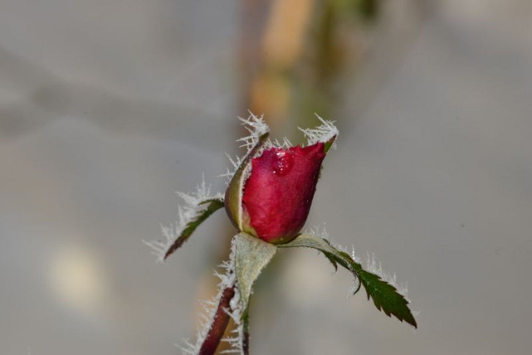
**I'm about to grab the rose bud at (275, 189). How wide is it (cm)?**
1.6

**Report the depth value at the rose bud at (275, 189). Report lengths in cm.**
18.2

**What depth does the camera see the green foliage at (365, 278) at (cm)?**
18.2

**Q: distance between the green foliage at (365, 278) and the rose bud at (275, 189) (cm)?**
2.5

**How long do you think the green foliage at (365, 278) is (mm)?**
29

